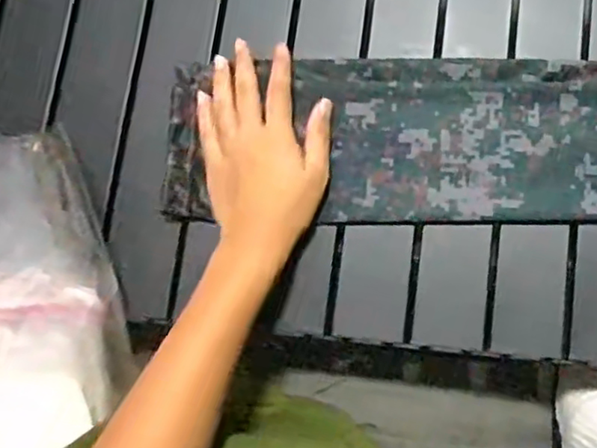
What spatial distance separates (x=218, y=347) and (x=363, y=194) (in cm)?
14.8

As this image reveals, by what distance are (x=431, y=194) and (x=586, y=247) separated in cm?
12.5

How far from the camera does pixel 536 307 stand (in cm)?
41.5

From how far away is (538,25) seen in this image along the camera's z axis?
43.4 cm

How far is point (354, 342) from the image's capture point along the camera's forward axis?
45.1cm

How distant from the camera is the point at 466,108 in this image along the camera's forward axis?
0.435 meters

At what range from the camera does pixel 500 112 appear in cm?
42.8

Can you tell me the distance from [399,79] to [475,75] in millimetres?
59

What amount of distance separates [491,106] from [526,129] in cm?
3.3

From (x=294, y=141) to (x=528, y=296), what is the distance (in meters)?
0.209

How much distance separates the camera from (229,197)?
17.38 inches

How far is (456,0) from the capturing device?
0.452 m

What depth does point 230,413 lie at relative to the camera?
42.8cm

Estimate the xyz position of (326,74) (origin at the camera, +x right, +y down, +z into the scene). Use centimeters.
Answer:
(2.6, -11.9, 46.8)

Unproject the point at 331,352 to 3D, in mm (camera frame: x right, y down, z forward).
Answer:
(29, 95, 452)

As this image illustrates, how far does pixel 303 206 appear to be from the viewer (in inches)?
17.01

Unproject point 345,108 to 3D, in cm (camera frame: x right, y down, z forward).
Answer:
(3.9, -9.0, 45.9)

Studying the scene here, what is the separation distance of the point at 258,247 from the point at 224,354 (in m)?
0.072
